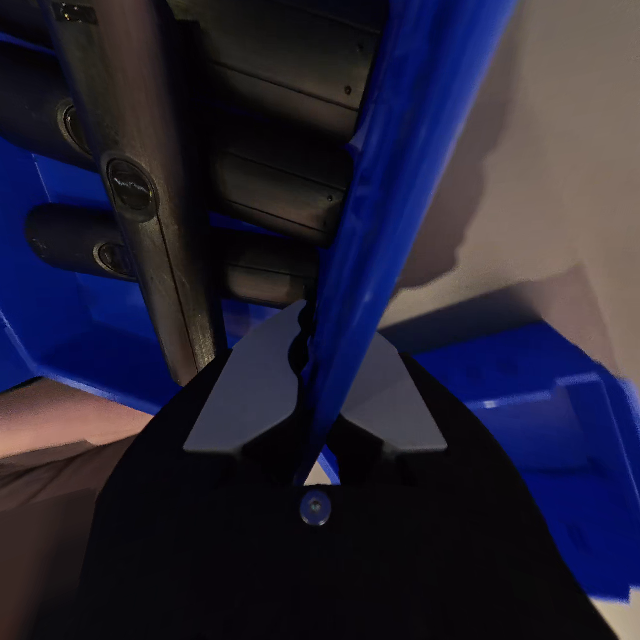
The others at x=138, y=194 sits 10.5 centimeters from the camera.
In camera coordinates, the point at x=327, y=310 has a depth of 9.7 centimeters.
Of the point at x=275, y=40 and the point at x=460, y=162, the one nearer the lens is the point at x=275, y=40.
